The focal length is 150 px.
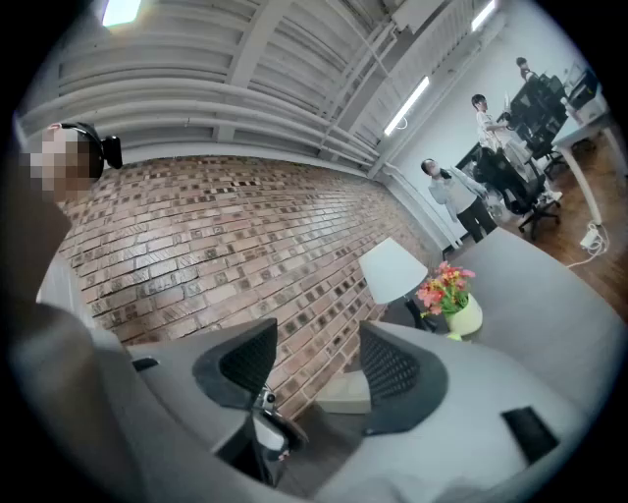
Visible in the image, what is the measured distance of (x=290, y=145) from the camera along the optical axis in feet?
6.176

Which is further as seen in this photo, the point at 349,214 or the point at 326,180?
the point at 326,180

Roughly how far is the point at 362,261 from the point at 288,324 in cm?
38.4

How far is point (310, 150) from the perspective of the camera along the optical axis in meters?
2.173

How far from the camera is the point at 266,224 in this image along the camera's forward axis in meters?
0.812

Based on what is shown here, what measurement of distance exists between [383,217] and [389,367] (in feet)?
6.673

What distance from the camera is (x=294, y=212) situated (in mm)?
993

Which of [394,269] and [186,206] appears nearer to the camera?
[394,269]

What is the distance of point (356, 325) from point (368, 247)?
27.23 inches

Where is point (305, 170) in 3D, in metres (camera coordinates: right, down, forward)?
(-0.103, -0.872, 1.522)

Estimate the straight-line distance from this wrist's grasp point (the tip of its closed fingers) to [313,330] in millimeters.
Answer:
571

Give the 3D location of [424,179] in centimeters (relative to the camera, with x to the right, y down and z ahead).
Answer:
(233.8, -150.3, 258.1)

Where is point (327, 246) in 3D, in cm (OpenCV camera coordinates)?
(7.9, -2.3, 95.5)

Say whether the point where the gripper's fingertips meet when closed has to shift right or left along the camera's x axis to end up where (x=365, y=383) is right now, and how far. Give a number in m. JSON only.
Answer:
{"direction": "right", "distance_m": 0.146}

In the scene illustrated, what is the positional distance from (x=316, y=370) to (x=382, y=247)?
0.538m

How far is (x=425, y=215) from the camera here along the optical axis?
9.437ft

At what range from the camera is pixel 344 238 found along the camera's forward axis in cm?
111.0

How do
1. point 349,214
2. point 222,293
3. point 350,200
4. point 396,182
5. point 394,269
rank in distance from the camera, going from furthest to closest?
point 396,182 → point 350,200 → point 349,214 → point 222,293 → point 394,269

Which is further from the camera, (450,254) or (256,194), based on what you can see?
(450,254)

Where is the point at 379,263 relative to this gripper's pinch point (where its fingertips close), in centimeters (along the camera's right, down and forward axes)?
(21.4, -0.7, 34.8)

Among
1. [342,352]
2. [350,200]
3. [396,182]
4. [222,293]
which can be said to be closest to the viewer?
[222,293]

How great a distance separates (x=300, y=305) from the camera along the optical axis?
638 millimetres

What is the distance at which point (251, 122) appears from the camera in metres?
1.111

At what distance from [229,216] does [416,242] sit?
7.947 ft

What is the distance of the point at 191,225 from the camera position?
581 mm

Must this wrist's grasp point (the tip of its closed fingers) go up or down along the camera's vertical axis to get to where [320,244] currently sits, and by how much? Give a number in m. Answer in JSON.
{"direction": "up", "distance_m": 0.088}

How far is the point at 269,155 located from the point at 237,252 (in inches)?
46.56
